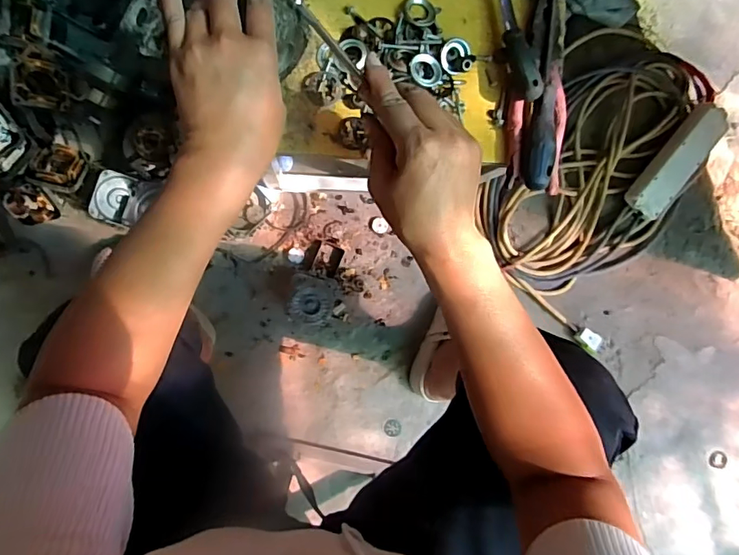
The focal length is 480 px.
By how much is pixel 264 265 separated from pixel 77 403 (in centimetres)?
59.4

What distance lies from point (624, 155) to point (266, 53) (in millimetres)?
842

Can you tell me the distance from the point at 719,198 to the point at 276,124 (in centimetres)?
101.5

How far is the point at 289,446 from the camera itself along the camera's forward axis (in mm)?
869

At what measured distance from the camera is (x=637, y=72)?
3.012 ft

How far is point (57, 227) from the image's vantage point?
832mm

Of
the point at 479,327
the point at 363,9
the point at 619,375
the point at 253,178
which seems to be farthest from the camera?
the point at 619,375

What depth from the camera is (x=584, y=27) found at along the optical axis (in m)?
0.873

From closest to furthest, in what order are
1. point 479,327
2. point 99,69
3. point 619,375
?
point 479,327
point 99,69
point 619,375

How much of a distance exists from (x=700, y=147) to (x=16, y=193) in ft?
3.997

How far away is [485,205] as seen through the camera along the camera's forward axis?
909 mm

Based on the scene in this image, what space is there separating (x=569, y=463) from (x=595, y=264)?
66.2 cm

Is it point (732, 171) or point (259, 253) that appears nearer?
point (259, 253)

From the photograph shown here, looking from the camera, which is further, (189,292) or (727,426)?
(727,426)

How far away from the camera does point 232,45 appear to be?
301 millimetres

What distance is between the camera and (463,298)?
0.364 metres

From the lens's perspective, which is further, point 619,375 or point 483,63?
point 619,375

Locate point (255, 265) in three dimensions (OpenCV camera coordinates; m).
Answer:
(-0.214, -0.024, 0.877)

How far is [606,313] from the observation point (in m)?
0.968

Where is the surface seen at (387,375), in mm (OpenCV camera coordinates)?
(31, 185, 919)

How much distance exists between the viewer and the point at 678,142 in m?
0.901

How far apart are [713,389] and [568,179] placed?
0.497m

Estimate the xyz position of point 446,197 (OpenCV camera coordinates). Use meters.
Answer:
(0.054, -0.058, 0.347)
